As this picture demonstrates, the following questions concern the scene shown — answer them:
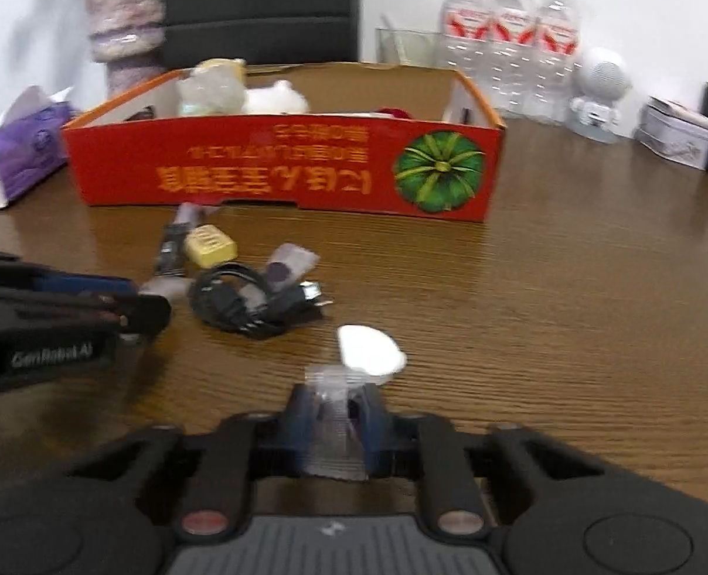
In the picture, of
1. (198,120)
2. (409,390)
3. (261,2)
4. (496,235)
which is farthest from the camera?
(261,2)

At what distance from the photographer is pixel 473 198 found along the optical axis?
28.7 cm

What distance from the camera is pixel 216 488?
6.4 cm

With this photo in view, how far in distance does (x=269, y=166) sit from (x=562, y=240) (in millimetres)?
213

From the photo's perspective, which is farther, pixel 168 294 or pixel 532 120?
pixel 532 120

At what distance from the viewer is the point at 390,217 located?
301 mm

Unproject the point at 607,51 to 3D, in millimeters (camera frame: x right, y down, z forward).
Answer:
(354, -324, 462)

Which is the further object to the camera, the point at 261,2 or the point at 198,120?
the point at 261,2

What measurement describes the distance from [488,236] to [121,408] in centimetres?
24.4

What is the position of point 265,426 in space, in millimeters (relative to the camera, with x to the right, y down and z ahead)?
(-20, 32, 94)

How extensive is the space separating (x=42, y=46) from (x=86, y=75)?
14.1 centimetres

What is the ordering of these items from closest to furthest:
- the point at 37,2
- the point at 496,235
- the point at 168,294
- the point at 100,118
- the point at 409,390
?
the point at 409,390 → the point at 168,294 → the point at 496,235 → the point at 100,118 → the point at 37,2

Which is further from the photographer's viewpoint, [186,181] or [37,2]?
[37,2]

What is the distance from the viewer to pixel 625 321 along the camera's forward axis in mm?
221

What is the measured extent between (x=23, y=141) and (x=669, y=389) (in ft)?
1.81

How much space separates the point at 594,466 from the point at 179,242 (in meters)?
0.24

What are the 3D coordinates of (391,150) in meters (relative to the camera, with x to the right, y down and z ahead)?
(0.024, -0.088, 0.271)

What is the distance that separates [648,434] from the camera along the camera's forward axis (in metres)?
0.16

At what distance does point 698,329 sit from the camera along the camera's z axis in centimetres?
21.4

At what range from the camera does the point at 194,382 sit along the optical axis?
0.18 metres

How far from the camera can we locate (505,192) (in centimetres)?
34.5

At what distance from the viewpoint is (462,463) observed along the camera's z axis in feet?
0.24

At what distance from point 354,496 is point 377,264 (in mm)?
144
